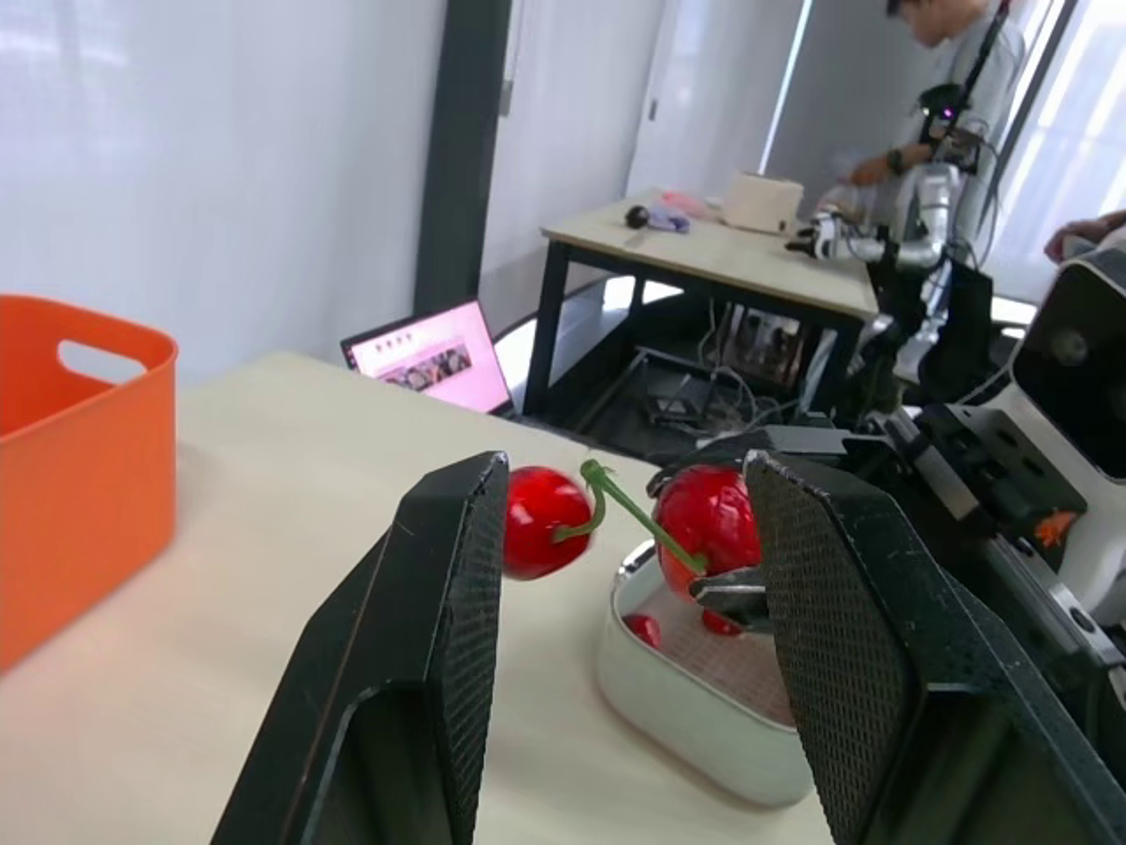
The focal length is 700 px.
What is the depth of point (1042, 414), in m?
0.166
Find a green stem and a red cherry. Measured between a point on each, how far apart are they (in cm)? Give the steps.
Green stem: at (595, 474), depth ≈ 13.5 cm
Red cherry: at (541, 555), depth ≈ 13.7 cm
Offset in the image plane ≈ 1.9 cm
Depth offset = 13.7 − 13.5 = 0.2 cm
Distance = √(offset in the image plane² + depth offset²) = √(1.9² + 0.2²) = 1.9 cm
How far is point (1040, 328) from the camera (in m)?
0.162
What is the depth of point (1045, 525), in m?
0.154
